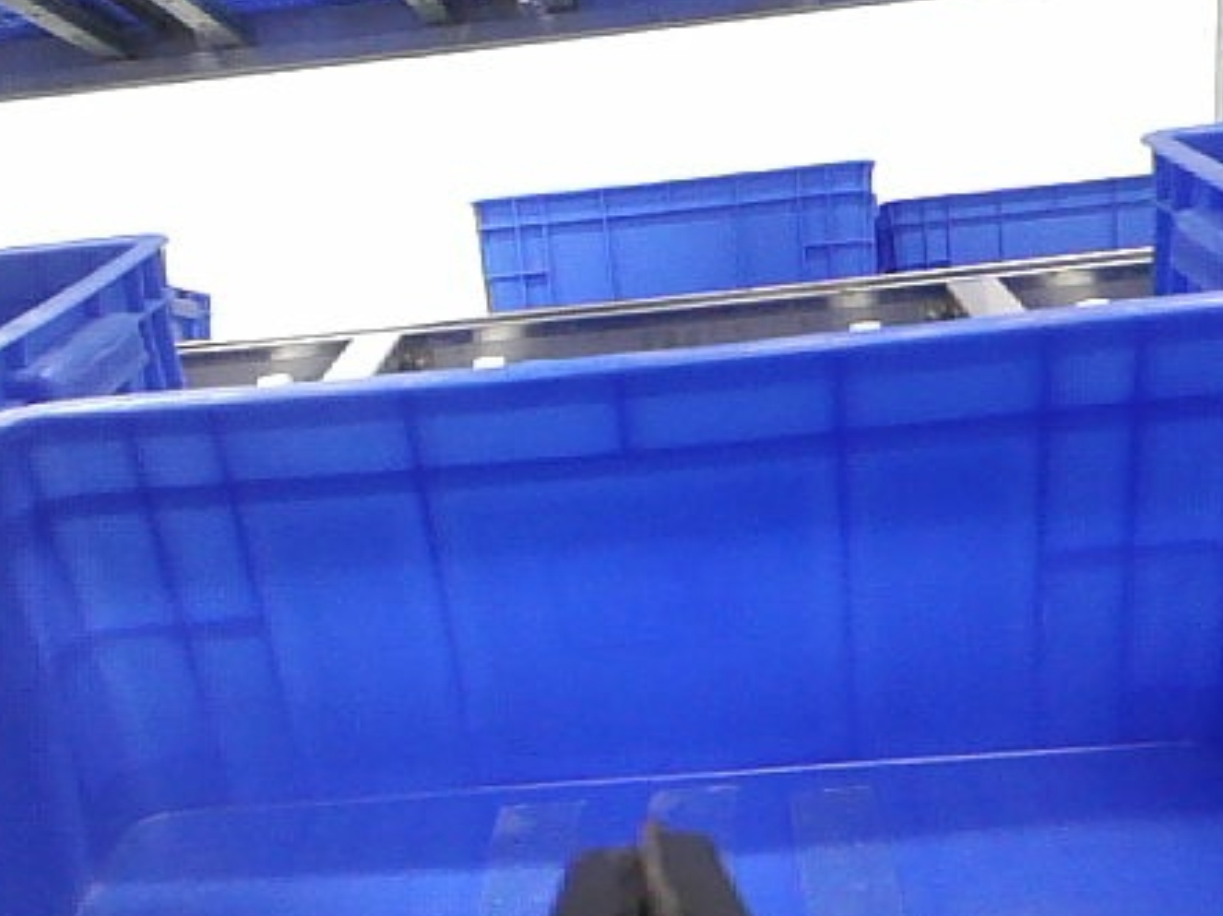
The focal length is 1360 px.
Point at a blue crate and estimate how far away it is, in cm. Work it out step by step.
Pixel: (731, 231)
Endpoints: (483, 257), (871, 217)
Size in the image = √((871 − 483)² + (257 − 217)²) = 390 px
Real size ≈ 42.5 cm
Distance from the camera = focal length × real size ÷ size in the image = 1360 × 42.5 ÷ 390 = 148.2 cm
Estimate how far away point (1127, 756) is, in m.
0.48
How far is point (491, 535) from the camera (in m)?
0.46
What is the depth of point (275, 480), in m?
0.45
